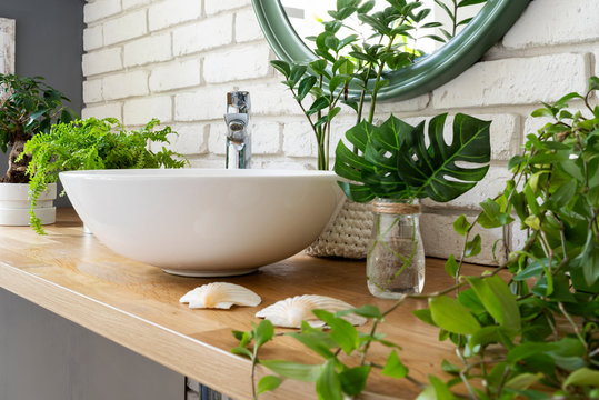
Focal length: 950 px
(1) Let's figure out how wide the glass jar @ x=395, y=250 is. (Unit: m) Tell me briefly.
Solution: The glass jar @ x=395, y=250 is roughly 0.07 m across.
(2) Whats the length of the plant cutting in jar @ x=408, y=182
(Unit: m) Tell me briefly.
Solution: Physically, the plant cutting in jar @ x=408, y=182 is about 0.25 m in length.
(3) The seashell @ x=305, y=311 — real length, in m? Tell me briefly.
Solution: The estimated length of the seashell @ x=305, y=311 is 0.13 m.
